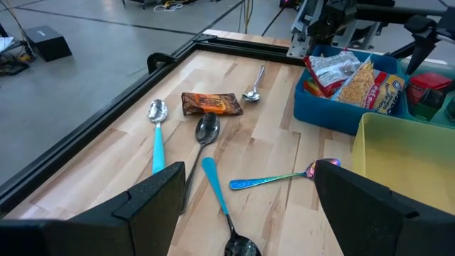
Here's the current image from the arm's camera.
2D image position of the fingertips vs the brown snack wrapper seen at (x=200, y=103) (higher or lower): Lower.
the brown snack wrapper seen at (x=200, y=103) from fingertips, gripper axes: 7.1 cm to the left / 5.4 cm down / 36.2 cm forward.
